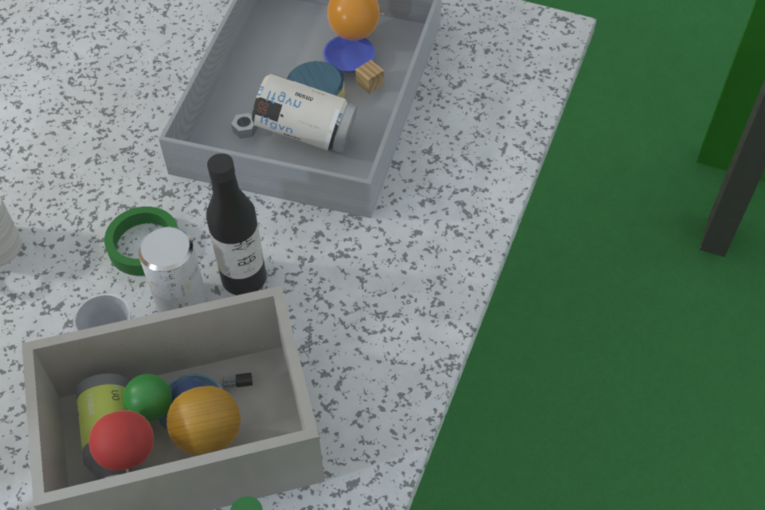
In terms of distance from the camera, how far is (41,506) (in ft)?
3.491

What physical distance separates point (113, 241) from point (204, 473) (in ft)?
1.346

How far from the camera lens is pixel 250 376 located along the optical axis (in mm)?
1263

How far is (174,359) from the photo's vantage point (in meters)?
1.260

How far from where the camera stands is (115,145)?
1502 mm

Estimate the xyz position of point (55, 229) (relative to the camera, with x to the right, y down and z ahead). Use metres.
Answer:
(-0.447, -0.034, 1.414)

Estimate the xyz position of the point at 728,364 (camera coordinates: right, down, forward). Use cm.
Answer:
(67.9, 21.5, 202.8)

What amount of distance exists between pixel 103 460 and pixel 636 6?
1984 millimetres

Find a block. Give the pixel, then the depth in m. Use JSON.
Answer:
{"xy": [370, 76], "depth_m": 1.532}

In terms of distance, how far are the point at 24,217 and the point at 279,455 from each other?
563 millimetres

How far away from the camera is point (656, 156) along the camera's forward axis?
7.672 ft

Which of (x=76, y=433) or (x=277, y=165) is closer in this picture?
(x=76, y=433)

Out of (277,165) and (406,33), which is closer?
(277,165)

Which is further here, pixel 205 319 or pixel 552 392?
pixel 552 392

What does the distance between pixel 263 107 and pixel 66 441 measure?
0.516 meters

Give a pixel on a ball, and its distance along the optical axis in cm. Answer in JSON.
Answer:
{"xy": [147, 397], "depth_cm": 117.1}

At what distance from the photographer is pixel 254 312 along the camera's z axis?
1.223 metres

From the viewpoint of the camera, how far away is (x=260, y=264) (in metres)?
1.320

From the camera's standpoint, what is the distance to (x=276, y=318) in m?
1.245
